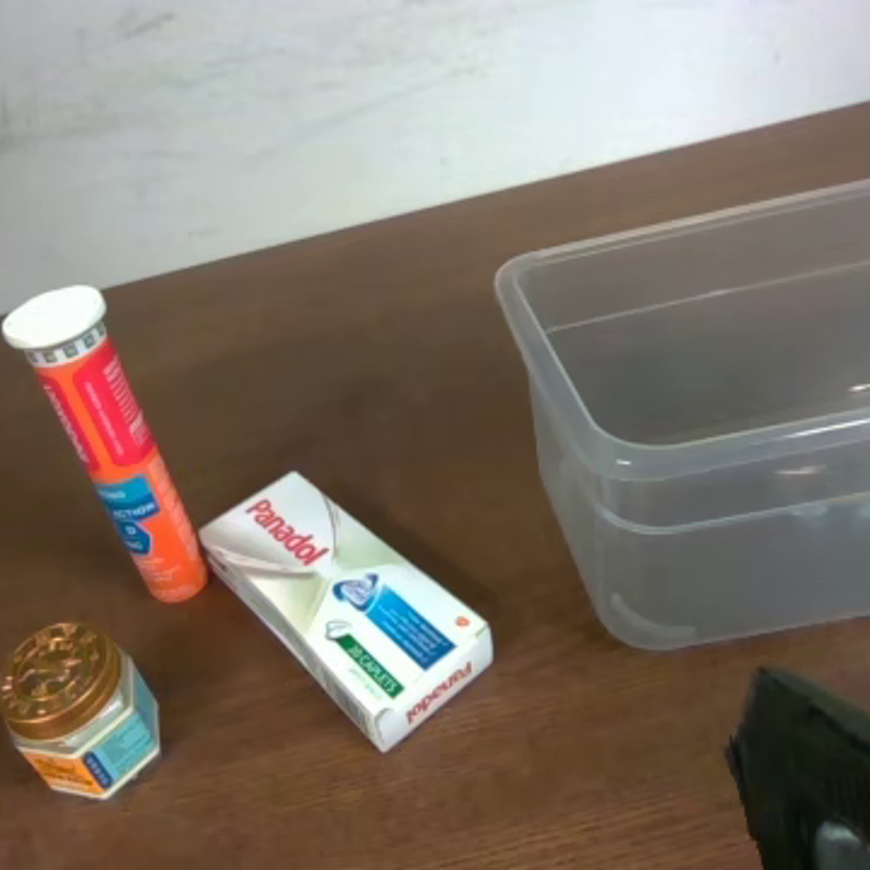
Compared with panning left, does panning the camera right carry less or more chance of the slim orange tube blocking the middle of the view?
less

Starting from the middle of the photo, should the arm slide left or right to touch the slim orange tube?
left

